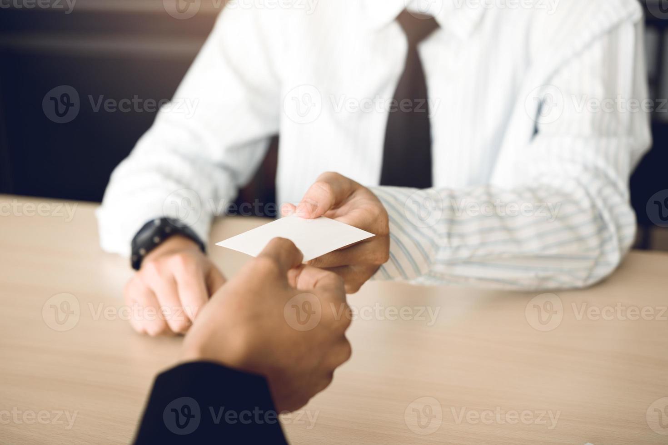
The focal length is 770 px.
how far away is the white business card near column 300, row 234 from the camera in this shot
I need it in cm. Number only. 45.5
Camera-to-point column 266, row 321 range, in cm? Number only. 38.2
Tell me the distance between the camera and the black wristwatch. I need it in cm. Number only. 61.4
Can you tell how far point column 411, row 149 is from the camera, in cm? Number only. 75.2
